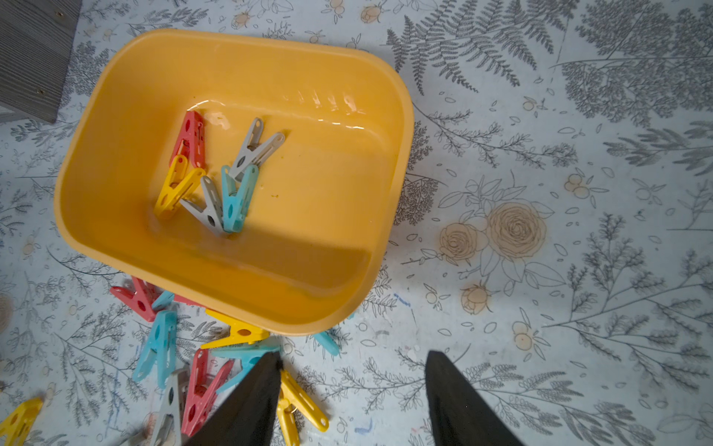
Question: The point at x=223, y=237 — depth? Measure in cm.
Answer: ~21.9 cm

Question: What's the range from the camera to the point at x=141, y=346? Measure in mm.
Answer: ~223 mm

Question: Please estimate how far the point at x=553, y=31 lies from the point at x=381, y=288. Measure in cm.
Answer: ~23.9 cm

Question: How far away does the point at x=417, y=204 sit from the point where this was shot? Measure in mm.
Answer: ~199 mm

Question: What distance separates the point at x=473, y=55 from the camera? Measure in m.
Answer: ~0.212 m

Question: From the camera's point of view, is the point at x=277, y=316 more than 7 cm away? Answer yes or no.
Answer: Yes

